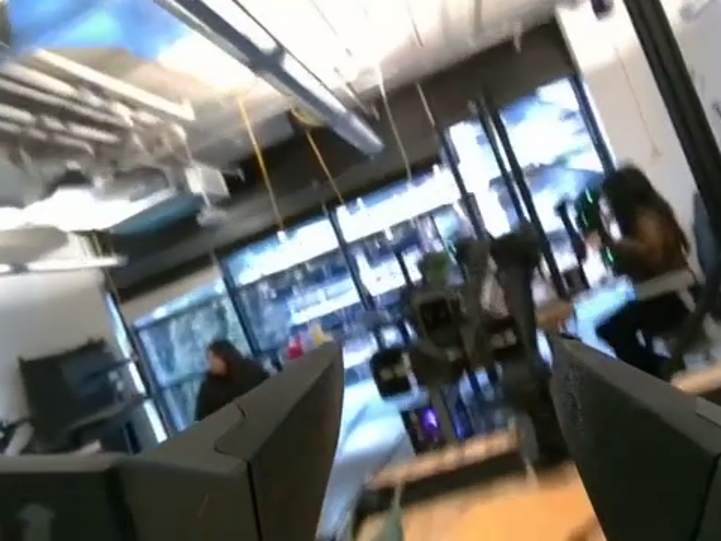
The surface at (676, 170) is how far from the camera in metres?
3.59 metres
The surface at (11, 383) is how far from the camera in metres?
3.91 metres
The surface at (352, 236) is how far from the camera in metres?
4.54 metres
